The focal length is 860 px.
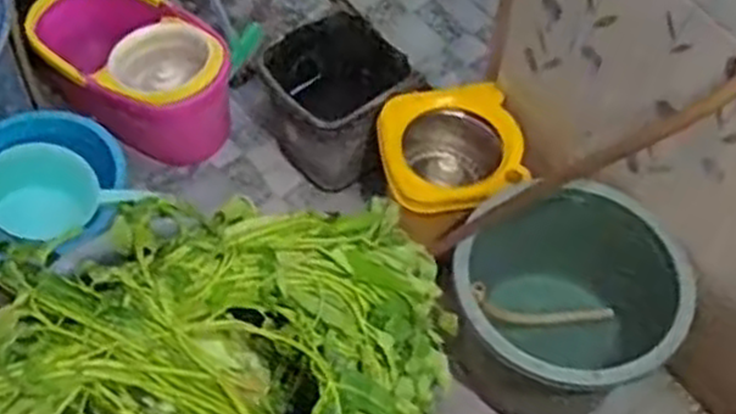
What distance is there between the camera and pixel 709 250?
126.5cm

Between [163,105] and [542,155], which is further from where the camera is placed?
[163,105]

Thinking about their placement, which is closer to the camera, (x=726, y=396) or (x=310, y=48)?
(x=726, y=396)

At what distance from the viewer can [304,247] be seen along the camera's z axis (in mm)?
733

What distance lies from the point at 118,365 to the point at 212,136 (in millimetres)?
1147

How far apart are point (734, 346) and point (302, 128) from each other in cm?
84.7

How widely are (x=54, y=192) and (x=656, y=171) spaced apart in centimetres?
95.5

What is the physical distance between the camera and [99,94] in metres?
1.69

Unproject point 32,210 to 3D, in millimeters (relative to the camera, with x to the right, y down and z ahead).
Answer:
(-562, 5, 1421)

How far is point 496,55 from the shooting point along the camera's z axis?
155.6cm

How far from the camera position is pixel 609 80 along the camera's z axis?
1.29 metres

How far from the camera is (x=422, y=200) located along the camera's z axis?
1.55 metres

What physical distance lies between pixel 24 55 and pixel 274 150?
522 mm

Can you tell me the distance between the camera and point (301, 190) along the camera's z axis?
1.79 m

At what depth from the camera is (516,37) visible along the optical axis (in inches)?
58.14

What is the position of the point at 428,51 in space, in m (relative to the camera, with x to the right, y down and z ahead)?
(0.134, -0.349, 1.959)

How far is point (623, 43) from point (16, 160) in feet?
3.15

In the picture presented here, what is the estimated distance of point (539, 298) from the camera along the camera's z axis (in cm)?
148.6

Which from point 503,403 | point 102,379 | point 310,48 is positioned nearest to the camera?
point 102,379

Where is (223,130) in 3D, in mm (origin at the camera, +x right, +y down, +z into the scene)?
(-303, -160, 1803)

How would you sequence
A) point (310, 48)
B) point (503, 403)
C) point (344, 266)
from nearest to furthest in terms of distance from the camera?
point (344, 266)
point (503, 403)
point (310, 48)

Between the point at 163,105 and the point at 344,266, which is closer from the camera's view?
the point at 344,266

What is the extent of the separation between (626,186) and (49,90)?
3.542 ft
